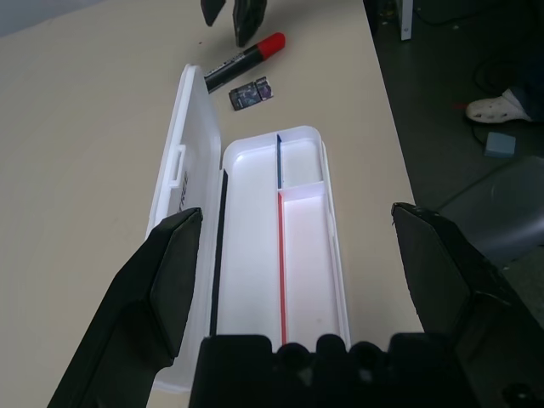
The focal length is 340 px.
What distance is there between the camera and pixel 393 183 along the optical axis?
248mm

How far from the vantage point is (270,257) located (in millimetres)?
238

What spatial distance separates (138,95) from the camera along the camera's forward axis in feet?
1.348

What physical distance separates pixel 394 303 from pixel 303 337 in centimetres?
5.9

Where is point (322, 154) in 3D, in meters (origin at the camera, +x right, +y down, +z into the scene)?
(0.042, -0.042, 0.272)

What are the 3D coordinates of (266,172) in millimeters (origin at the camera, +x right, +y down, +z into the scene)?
(-3, -28, 283)

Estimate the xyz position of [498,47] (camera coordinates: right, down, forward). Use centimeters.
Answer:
(90.0, -62.4, 130.2)

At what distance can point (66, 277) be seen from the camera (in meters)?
0.279

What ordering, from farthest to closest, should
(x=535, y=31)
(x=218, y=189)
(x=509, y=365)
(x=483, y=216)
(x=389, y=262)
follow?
(x=535, y=31), (x=483, y=216), (x=218, y=189), (x=389, y=262), (x=509, y=365)

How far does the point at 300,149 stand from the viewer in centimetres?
28.8

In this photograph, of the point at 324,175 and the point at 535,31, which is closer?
the point at 324,175

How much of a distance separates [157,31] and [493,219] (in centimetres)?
51.5

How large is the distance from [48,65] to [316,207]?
53.2 centimetres

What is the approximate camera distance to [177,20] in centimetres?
50.2

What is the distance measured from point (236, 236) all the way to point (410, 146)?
1.078 m

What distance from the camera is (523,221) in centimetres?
33.2

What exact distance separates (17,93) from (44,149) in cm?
18.7

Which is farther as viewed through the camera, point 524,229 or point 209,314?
point 524,229

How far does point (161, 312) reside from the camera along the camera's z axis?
8.3 cm

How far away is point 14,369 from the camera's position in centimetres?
24.4

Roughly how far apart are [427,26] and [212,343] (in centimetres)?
179.0

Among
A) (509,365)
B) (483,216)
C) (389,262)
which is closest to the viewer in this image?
(509,365)
